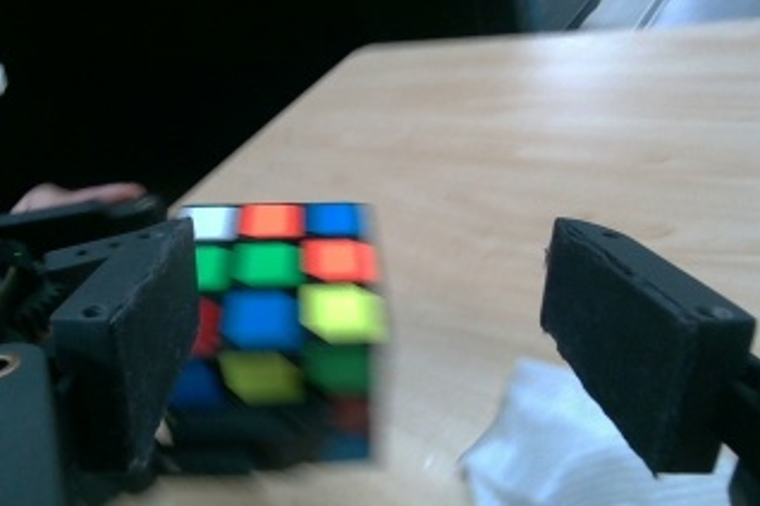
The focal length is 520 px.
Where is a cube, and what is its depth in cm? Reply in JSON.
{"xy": [285, 318], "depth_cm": 13.0}
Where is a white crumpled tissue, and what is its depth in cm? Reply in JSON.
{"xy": [543, 435], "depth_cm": 22.4}
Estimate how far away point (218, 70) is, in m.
1.236
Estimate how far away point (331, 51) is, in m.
1.489
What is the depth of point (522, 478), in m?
0.215
